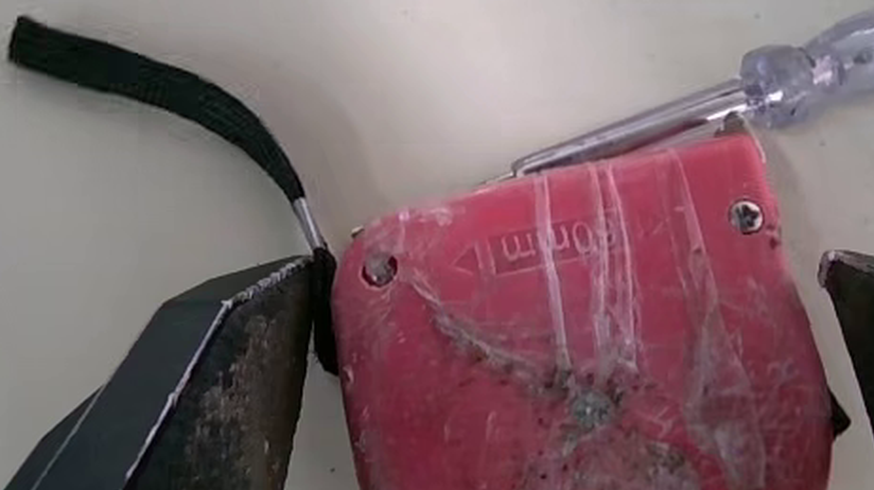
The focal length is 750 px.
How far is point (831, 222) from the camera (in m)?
0.11
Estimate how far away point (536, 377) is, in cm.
8.5
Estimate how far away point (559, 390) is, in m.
0.08
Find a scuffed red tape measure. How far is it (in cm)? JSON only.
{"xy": [585, 424], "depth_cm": 8.3}
